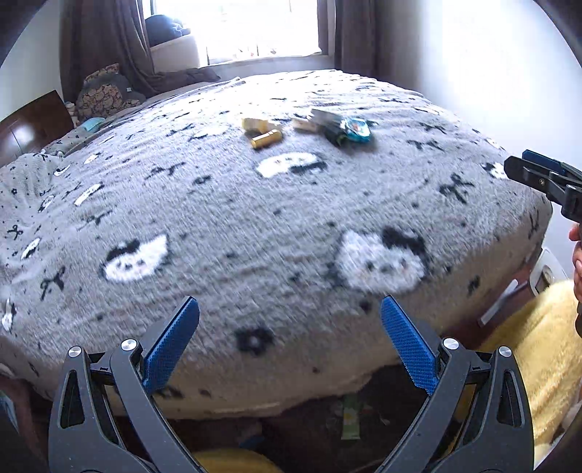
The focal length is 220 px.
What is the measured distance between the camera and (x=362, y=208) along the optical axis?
0.752 ft

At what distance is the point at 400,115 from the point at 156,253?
1.932 feet

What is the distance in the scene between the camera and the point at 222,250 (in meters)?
0.204

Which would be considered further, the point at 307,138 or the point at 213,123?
the point at 213,123

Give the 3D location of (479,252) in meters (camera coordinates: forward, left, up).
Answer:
(0.192, -0.217, -0.021)

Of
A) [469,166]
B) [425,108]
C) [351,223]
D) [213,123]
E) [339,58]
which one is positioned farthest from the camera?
[339,58]

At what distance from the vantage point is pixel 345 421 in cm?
38.8

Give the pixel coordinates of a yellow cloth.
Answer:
(538,345)

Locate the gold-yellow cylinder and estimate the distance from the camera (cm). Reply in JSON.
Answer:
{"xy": [266, 139], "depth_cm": 35.9}

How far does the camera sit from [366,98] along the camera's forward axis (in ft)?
1.892

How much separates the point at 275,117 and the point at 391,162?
282 millimetres

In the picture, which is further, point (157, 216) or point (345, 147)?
point (345, 147)

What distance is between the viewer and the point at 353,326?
0.166 metres

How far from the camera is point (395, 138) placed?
364mm

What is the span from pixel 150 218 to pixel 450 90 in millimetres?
1740

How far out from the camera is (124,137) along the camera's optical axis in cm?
55.0

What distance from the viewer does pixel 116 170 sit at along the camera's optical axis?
1.242ft

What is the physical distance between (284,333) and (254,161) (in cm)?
25.1

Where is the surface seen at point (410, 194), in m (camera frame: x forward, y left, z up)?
(0.243, -0.144, 0.048)
